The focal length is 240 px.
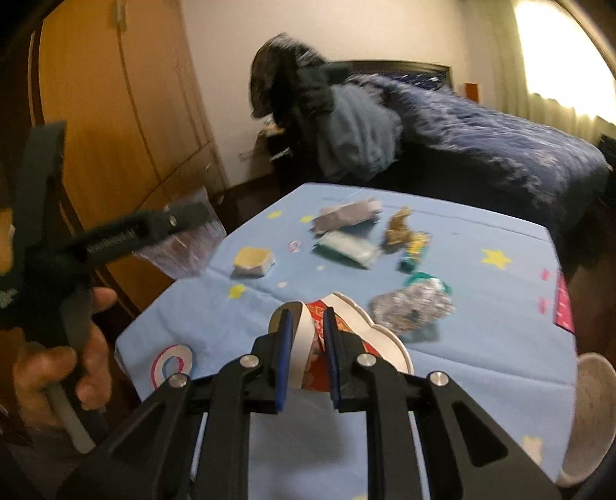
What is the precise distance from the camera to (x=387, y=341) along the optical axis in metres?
0.145

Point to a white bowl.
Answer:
(593, 415)

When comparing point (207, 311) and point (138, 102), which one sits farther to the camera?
point (138, 102)

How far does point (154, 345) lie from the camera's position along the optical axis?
25.6cm

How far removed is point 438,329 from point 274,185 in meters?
2.114

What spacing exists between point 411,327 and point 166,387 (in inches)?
8.21

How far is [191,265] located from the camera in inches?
6.55

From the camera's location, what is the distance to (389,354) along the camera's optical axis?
136 mm

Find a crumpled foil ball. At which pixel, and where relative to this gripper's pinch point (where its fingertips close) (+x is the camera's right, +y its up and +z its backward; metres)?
(412,307), offset (0.101, -0.015, -0.086)

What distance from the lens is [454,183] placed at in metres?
0.637

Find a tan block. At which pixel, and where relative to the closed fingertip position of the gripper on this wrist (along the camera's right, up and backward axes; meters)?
(253, 262), offset (-0.077, 0.028, -0.194)

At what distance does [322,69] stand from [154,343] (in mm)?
929

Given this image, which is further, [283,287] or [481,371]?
[283,287]

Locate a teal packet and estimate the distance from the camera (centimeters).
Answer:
(346, 248), 31.7 centimeters

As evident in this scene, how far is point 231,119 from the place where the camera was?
5.966 feet

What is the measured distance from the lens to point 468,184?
22.85 inches

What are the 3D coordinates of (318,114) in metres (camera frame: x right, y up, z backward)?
(0.033, 0.462, -0.672)

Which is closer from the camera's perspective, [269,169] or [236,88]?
[236,88]

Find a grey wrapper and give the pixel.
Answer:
[346, 215]

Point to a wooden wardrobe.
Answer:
(115, 115)

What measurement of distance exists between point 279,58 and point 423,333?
2.760ft

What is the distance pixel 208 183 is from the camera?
123.3 cm

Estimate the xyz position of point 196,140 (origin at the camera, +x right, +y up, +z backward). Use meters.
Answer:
(-0.667, 0.689, -1.180)
